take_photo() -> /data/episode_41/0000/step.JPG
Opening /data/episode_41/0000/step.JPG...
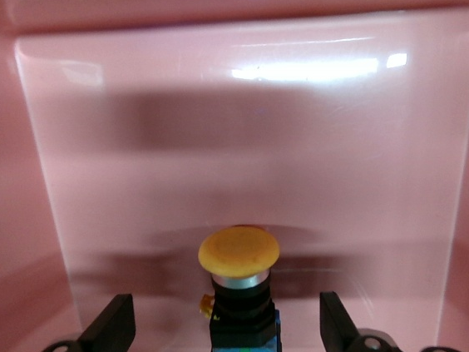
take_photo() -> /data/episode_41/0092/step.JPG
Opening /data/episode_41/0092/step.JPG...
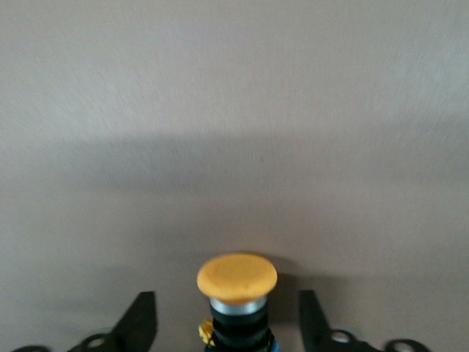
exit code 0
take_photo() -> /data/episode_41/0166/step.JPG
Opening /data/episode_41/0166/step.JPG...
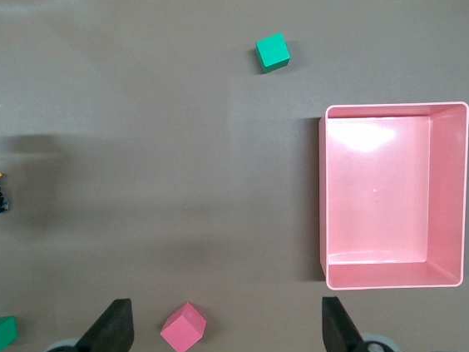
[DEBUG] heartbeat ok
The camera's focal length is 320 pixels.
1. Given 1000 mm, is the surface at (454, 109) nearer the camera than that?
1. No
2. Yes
2. Yes
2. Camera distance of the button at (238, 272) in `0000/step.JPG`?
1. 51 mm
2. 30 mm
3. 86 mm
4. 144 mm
4. 144 mm
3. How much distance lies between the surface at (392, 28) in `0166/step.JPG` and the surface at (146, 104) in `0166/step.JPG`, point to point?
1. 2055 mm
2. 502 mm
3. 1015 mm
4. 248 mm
2. 502 mm
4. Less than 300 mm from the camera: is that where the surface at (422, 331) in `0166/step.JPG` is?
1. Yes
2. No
2. No
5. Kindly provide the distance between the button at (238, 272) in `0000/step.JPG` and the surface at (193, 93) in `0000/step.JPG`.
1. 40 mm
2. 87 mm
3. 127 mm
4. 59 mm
2. 87 mm
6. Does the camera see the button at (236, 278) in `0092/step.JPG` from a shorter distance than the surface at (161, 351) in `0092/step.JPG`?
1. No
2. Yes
2. Yes
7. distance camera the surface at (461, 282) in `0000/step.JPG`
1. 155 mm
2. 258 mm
1. 155 mm
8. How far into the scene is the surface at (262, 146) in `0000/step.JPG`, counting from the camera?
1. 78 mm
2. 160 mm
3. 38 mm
2. 160 mm
